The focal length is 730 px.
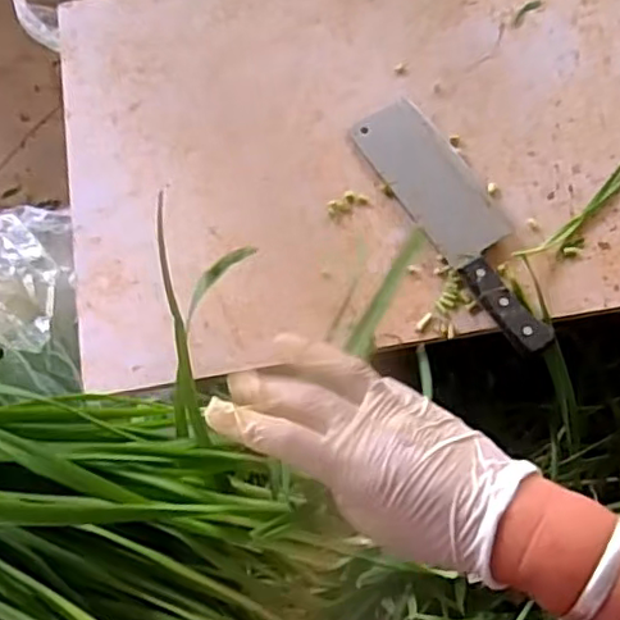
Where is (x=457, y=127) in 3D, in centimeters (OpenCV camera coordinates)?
(14.0, -17.0, 70.1)

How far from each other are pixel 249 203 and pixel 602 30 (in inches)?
15.20

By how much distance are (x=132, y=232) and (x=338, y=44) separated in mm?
271

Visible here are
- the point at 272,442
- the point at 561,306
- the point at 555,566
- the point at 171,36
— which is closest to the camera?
the point at 555,566

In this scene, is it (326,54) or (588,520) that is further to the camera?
(326,54)

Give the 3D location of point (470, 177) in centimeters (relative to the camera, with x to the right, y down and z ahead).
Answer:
(14.6, -11.8, 66.6)

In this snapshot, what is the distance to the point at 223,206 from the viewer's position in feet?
2.256

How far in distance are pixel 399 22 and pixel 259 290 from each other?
12.24 inches

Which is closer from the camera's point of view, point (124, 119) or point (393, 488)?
point (393, 488)

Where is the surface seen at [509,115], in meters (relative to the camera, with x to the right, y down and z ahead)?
(0.188, -0.180, 0.696)

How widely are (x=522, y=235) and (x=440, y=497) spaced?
1.211 ft

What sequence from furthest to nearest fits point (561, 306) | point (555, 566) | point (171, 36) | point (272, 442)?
1. point (171, 36)
2. point (561, 306)
3. point (272, 442)
4. point (555, 566)

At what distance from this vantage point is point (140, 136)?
72.9cm

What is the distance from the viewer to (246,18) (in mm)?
768

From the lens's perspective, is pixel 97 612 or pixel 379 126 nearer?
pixel 97 612

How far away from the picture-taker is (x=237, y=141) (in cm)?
71.1

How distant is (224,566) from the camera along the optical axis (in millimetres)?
386

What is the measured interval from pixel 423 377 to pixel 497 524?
0.262m

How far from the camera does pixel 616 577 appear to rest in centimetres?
31.3

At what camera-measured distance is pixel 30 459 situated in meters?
0.336

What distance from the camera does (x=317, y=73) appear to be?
731mm

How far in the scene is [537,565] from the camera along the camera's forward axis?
0.319 metres

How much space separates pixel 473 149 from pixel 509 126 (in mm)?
41
